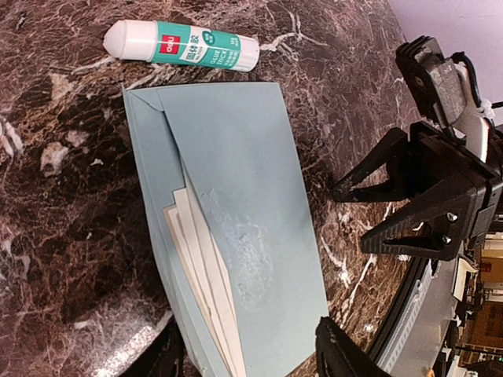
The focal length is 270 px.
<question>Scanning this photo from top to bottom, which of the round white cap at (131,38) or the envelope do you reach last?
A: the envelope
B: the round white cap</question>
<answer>A</answer>
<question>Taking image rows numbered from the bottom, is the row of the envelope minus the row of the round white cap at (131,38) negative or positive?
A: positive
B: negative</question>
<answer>B</answer>
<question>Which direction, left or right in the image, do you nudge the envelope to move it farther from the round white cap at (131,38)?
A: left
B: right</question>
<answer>B</answer>
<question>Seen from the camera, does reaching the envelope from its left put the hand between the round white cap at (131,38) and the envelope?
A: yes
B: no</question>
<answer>A</answer>
